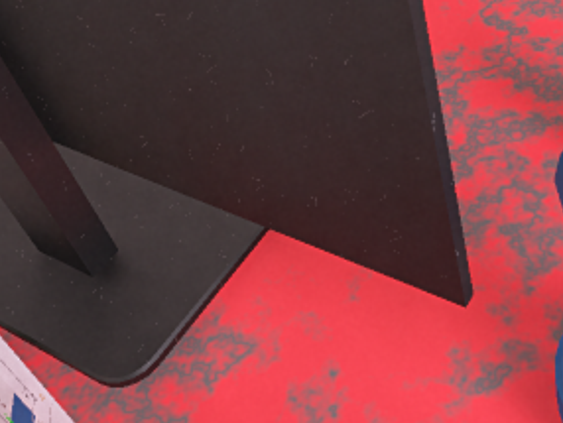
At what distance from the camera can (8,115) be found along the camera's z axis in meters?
0.530

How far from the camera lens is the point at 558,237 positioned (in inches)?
22.11

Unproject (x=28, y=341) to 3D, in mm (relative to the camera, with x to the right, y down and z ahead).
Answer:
(-159, 81, 612)

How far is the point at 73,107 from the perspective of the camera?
20.00 inches

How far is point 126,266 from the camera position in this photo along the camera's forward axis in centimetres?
62.8

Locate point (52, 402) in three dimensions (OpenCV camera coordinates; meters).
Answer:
(-0.097, 0.081, 0.414)

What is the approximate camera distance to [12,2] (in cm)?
45.7

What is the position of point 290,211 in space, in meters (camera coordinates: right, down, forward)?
(0.005, 0.000, 0.446)

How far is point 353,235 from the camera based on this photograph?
42.5 centimetres

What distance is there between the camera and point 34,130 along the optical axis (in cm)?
54.8

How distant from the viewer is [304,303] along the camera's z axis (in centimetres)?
58.1

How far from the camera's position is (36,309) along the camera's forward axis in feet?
2.045
